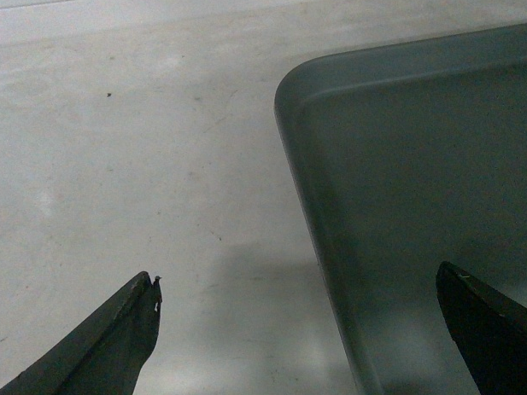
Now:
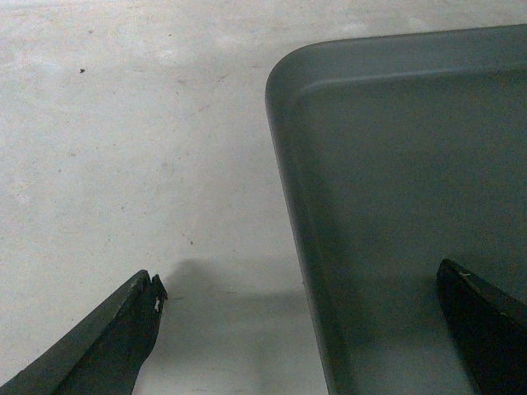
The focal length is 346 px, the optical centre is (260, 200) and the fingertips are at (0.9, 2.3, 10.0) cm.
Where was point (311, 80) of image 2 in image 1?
[314, 90]
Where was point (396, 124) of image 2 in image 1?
[392, 125]
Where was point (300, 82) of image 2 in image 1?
[304, 93]
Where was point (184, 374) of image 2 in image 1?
[224, 346]
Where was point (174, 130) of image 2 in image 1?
[196, 142]
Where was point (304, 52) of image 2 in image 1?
[307, 67]
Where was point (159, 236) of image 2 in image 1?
[192, 235]
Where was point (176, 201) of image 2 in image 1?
[204, 204]
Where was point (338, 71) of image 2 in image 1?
[338, 80]
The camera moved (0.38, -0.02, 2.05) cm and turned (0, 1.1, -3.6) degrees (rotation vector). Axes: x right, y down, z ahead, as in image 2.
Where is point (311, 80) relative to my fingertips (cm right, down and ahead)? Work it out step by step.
In image 1: (314, 90)
Lens distortion: small
Without the rotation = (314, 90) rotated by (0, -1.1, 3.6) degrees = (314, 94)
Disparity in y = 94 - 80 = 14 px
Pixels from centre = 94 - 200 = -106 px
Depth = (focal length * move down - pixels from centre * move ahead) / disparity = (346 * (-0.02) - (-106) * 2.05) / 14 = (-6.92 - (-217.3)) / 14 = 210.38 / 14 = 15.0 cm
Right of the camera = (x - centre x) * depth / focal length = (311 - 260) * 15.0 / 346 = 2.2 cm
Down from the camera = (y - centre y) * depth / focal length = (80 - 200) * 15.0 / 346 = -5.2 cm
Offset = (right, down, depth) - fingertips = (2.2, -5.2, 15.0) - (0.9, 2.3, 10.0) = (1.3, -7.5, 5.0) cm
If I closed now, would that point be between the fingertips? no
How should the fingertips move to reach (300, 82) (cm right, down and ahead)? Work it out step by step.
In image 1: (304, 93)
Lens distortion: small
Without the rotation = (304, 93) rotated by (0, -1.1, 3.6) degrees = (304, 96)
Disparity in y = 96 - 82 = 14 px
Pixels from centre = 96 - 200 = -104 px
Depth = (focal length * move down - pixels from centre * move ahead) / disparity = (346 * (-0.02) - (-104) * 2.05) / 14 = (-6.92 - (-213.2)) / 14 = 206.28 / 14 = 14.7 cm
Right of the camera = (x - centre x) * depth / focal length = (300 - 260) * 14.7 / 346 = 1.7 cm
Down from the camera = (y - centre y) * depth / focal length = (82 - 200) * 14.7 / 346 = -5.0 cm
Offset = (right, down, depth) - fingertips = (1.7, -5.0, 14.7) - (0.9, 2.3, 10.0) = (0.8, -7.3, 4.7) cm
If I closed now, would that point be between the fingertips? no
